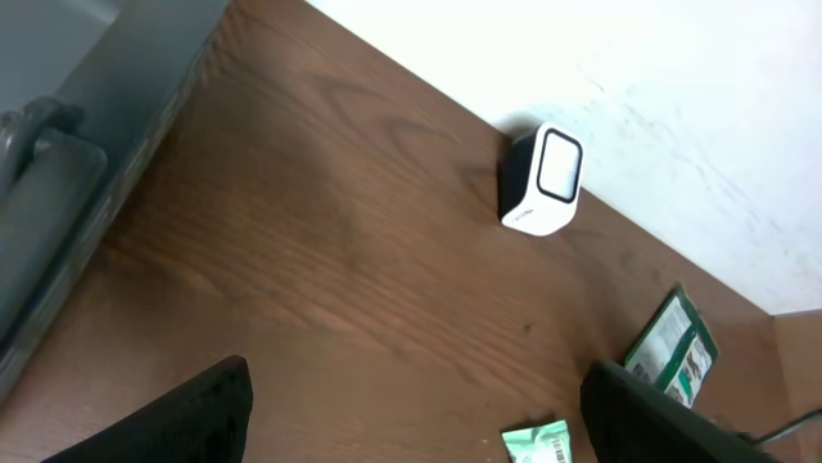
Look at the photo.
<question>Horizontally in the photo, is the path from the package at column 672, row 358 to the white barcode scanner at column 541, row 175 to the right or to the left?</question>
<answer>left</answer>
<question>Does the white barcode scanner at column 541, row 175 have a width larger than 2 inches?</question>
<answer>yes</answer>
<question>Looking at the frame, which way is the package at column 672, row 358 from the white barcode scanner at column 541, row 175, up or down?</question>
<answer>down</answer>
